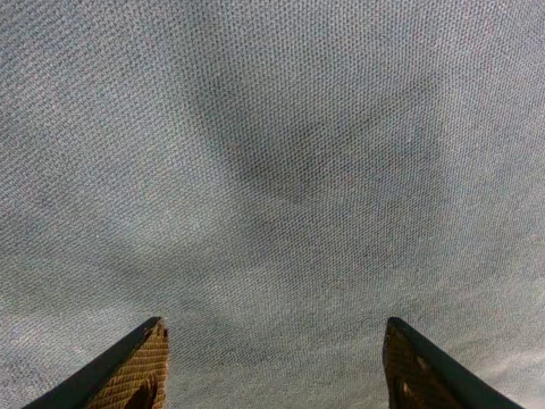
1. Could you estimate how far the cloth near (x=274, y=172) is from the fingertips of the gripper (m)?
0.044 metres.
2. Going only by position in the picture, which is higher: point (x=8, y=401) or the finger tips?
The finger tips.
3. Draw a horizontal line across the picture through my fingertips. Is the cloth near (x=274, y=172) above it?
Yes.
